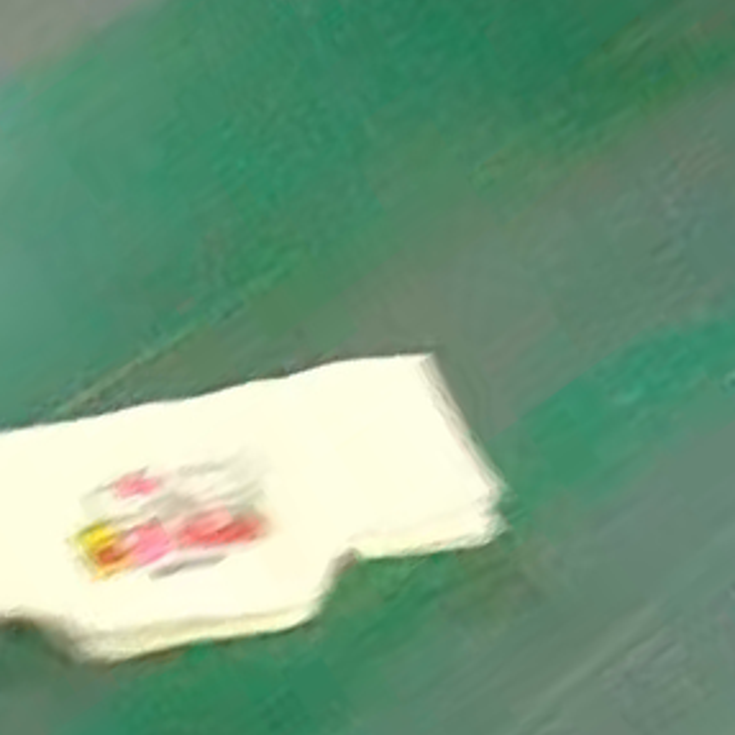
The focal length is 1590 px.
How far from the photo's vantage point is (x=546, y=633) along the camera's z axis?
2.224ft

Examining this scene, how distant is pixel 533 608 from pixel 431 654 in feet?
0.15

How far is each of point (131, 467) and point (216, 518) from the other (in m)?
0.06

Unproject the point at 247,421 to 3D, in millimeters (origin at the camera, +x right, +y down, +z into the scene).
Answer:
(-56, 25, 737)

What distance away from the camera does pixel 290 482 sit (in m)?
0.72

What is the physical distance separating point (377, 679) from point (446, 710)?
0.03 metres

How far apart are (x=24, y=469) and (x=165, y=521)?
0.08m

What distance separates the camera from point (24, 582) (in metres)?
0.68

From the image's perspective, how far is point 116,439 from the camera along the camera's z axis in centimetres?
73.9

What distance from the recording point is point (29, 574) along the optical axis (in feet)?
2.23

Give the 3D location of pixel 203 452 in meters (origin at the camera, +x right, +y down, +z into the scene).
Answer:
(-0.076, 0.039, 0.733)

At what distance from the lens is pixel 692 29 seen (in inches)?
41.18

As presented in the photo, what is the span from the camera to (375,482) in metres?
0.73

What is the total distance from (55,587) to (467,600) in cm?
17.8

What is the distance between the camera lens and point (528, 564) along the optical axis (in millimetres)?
680

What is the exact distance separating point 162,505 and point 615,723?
0.709 feet

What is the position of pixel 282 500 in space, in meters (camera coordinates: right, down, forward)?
(-0.038, 0.060, 0.712)

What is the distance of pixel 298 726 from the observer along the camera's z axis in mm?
668
